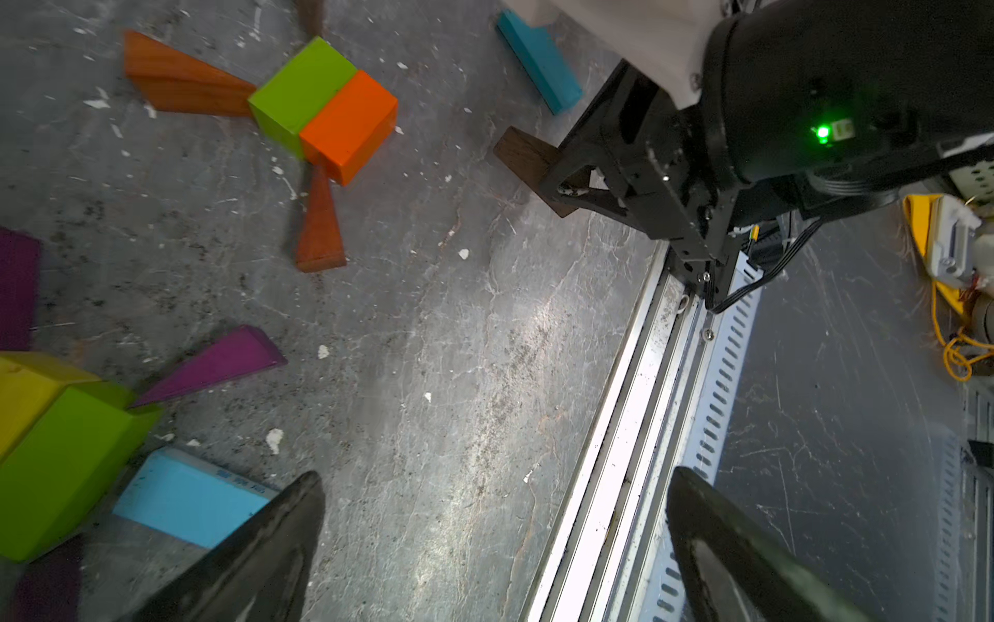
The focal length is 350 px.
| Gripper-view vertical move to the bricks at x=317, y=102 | up |
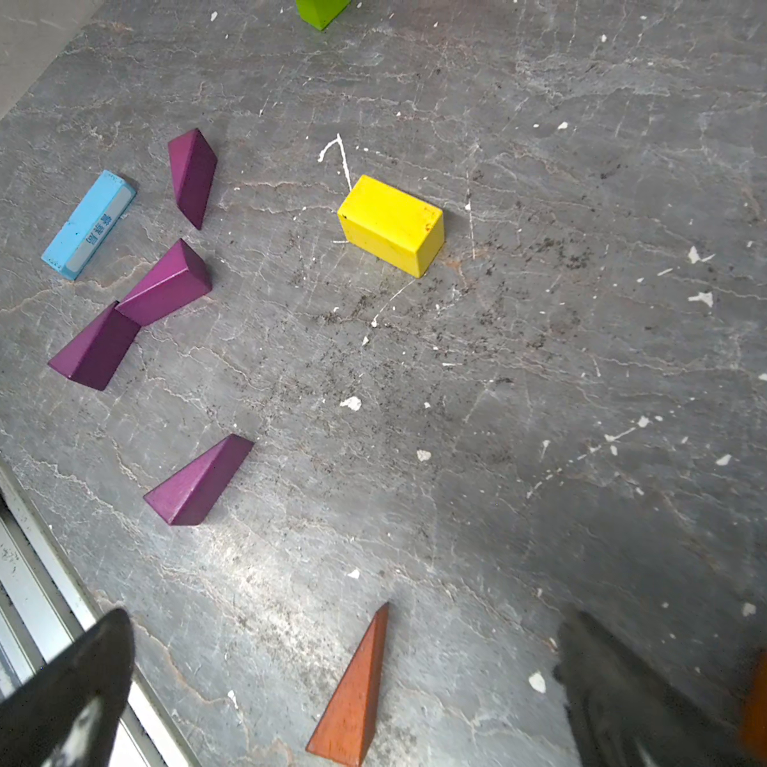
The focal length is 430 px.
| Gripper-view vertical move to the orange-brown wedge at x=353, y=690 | down |
